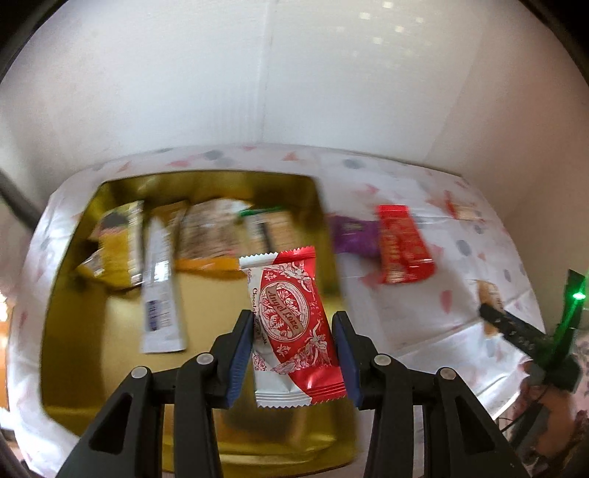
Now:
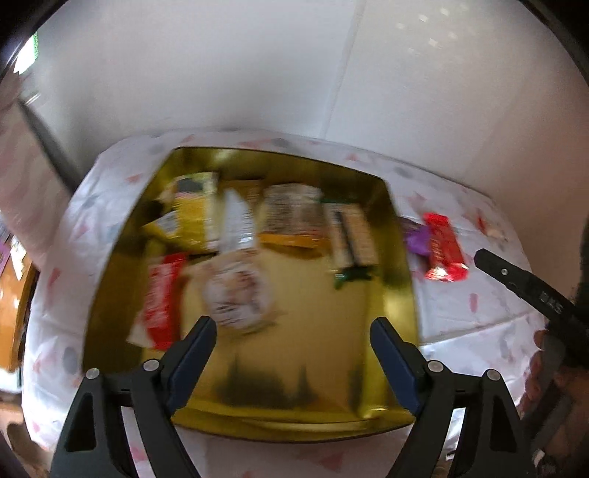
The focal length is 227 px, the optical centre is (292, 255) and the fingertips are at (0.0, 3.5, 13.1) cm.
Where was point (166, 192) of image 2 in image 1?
[96, 229]
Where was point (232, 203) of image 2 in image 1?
[154, 231]
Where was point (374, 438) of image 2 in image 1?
[324, 470]
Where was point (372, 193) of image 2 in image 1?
[307, 194]
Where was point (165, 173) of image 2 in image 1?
[96, 210]
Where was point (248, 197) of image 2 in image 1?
[169, 222]
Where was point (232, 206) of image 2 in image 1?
[154, 235]
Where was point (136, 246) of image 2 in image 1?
[76, 287]
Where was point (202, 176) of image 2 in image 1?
[128, 207]
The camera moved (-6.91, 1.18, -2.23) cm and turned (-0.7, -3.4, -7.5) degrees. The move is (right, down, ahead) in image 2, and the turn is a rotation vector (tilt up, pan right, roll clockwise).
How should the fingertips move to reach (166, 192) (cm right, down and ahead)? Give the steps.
Match in image 1: (96, 229)
Lens distortion: too large to triangulate
Depth by eye ≈ 22.8 cm
Right of the camera ≈ -14.8 cm
Down from the camera ≈ -7.4 cm
From the fingertips = (right, down, depth) - fingertips = (-14.8, -7.4, 22.8) - (0.0, 3.5, 13.1) = (-14.8, -10.9, 9.7) cm
Between the fingers? no
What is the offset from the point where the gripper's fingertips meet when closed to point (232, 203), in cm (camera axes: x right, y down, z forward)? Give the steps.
Match in image 1: (154, 231)
Lens distortion: too large to triangulate
Depth by eye ≈ 25.6 cm
Right of the camera ≈ -7.1 cm
Down from the camera ≈ -6.2 cm
From the fingertips = (right, down, depth) - fingertips = (-7.1, -6.2, 25.6) - (0.0, 3.5, 13.1) = (-7.1, -9.7, 12.5) cm
Between the fingers? no
